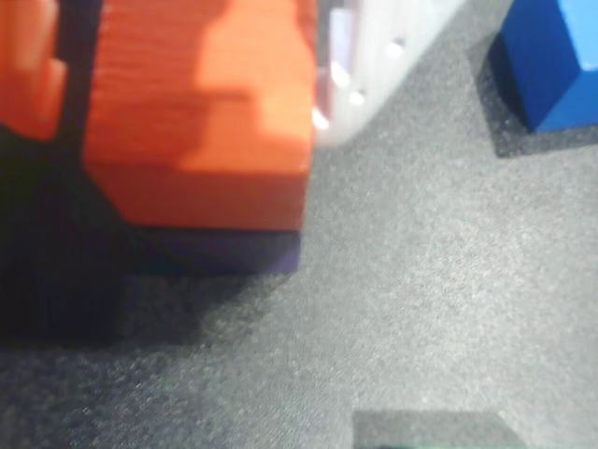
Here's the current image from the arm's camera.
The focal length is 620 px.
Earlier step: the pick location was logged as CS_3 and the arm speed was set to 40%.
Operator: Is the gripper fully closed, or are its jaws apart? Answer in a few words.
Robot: Jaws apart
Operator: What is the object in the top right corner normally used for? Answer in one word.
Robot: Building
Operator: Distance from camera to the dark purple cube located at (x=225, y=253): does it exceed 1 inch? True or false?
Robot: True
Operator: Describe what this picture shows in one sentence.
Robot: A blurry close-up shows a red-orange block above a dark purple one near the gripper's jaws, with a blue block at the top right on a dark grey surface.
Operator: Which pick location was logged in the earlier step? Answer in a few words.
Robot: CS_3
